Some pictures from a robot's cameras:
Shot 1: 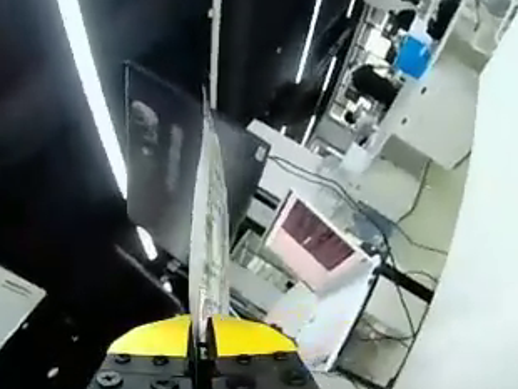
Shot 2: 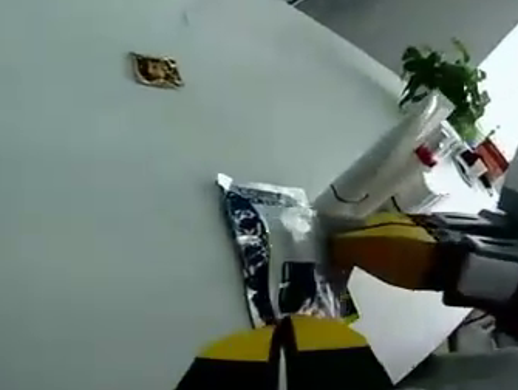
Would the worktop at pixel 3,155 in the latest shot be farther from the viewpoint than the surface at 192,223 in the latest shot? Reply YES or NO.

NO

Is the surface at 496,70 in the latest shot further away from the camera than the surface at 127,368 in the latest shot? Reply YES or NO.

YES

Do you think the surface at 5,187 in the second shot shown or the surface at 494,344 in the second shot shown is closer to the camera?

surface at 5,187 in the second shot shown

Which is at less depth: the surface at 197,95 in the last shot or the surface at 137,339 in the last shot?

surface at 137,339 in the last shot

